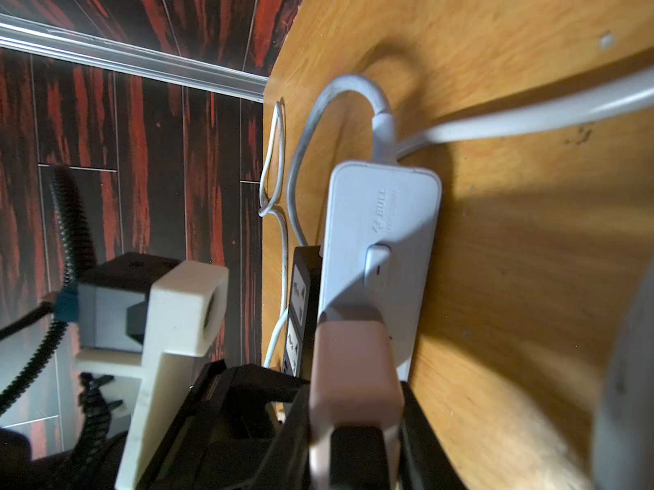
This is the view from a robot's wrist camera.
The distance between the lens and the surface at (195, 339) is 116 mm.
Along the camera's viewing axis, the surface at (483, 61) is 92 mm out.
The surface at (247, 131) lies at roughly 646 mm from the camera.
Along the camera's viewing axis, the surface at (306, 288) is 190 mm out.
